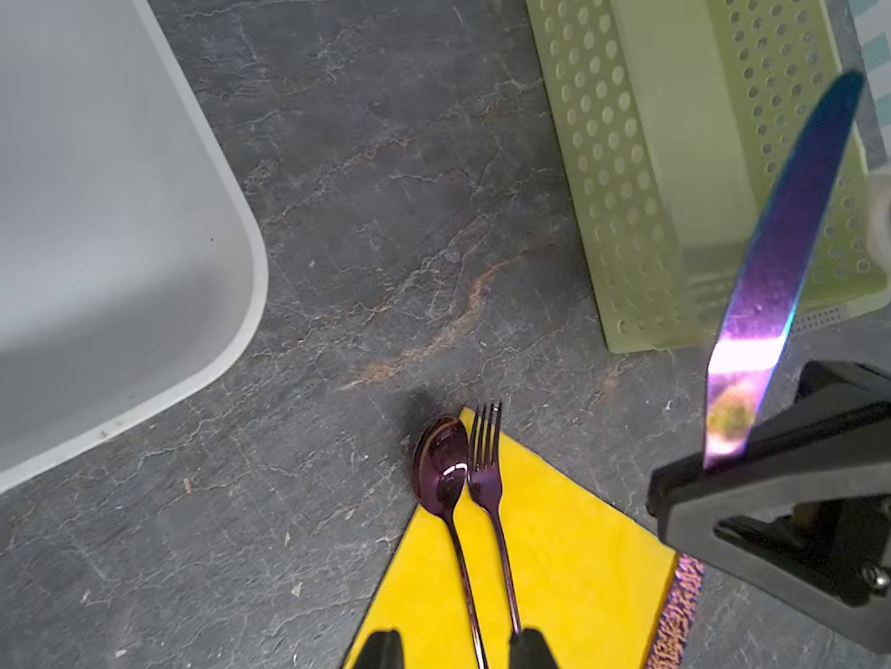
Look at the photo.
<question>From the camera's view, compared with the spoon at 440,475, is the yellow paper napkin at 589,565 right or left?
A. left B. right</question>
<answer>B</answer>
<question>The dark-purple fork at 490,416 stays where it is. Does the knife at 745,353 need to be moved left or right to reach it?
A. right B. left</question>
<answer>B</answer>
<question>To reach where the spoon at 440,475 sits, must the knife at 745,353 move closer to the camera or farther from the camera?
A. farther B. closer</question>
<answer>A</answer>
<question>Is the dark-purple fork at 490,416 a place that the knife at 745,353 reaches by moving closer to the camera or farther from the camera?
A. closer B. farther</question>
<answer>B</answer>
<question>would the knife at 745,353 travel farther from the camera or closer to it on its way to the yellow paper napkin at 589,565?
A. farther B. closer</question>
<answer>A</answer>
<question>Moving the knife at 745,353 toward the spoon at 440,475: up or down, as seen in the picture?
A. down B. up</question>
<answer>A</answer>
